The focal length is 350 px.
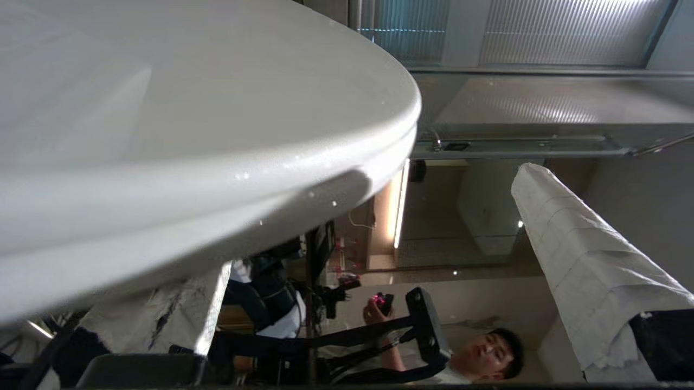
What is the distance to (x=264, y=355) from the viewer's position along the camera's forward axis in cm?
48.6

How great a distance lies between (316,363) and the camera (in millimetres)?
473

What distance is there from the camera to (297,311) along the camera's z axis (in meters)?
0.802
